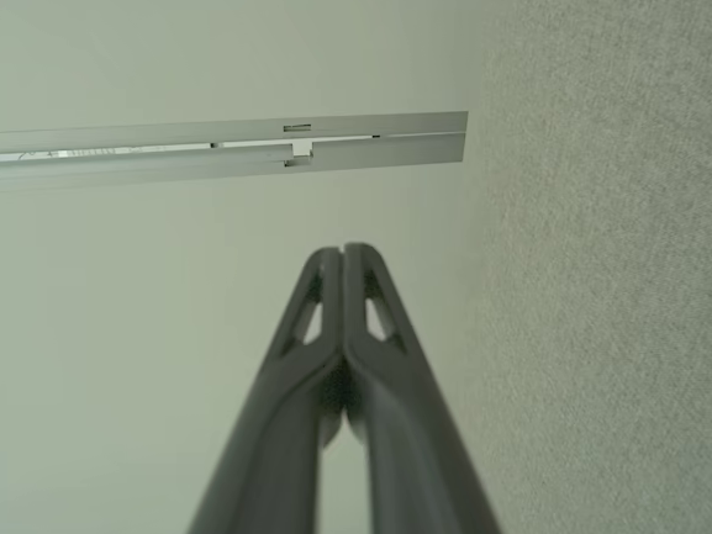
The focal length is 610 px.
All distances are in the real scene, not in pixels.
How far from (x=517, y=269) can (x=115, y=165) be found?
604 millimetres

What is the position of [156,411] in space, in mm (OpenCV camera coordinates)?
(-341, 247, 1049)

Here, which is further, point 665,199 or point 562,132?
point 562,132

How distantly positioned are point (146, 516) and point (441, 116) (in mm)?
952

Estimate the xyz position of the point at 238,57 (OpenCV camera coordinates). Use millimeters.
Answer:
(-140, -252, 711)

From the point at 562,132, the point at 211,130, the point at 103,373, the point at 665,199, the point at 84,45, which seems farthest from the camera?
the point at 103,373

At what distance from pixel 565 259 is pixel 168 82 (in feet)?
1.928

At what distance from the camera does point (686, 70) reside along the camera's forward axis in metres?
0.192

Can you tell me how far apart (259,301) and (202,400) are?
233 millimetres

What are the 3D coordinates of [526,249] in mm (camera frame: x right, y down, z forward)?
(89, -9, 326)

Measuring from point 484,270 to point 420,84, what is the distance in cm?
42.5

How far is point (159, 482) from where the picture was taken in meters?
1.154

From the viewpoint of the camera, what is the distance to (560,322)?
29.3 cm

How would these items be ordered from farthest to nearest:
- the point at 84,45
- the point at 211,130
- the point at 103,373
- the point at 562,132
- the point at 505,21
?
the point at 103,373 → the point at 211,130 → the point at 84,45 → the point at 505,21 → the point at 562,132

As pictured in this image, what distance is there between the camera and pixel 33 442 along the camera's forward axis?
3.455 feet

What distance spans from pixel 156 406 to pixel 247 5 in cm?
68.5

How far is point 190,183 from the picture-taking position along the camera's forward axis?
80.6cm

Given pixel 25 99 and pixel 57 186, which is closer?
pixel 25 99

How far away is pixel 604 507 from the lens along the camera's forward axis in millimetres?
272

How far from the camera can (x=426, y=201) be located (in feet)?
2.832

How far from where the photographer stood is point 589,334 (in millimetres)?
268

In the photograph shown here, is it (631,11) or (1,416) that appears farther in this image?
(1,416)

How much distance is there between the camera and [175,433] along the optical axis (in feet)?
3.556
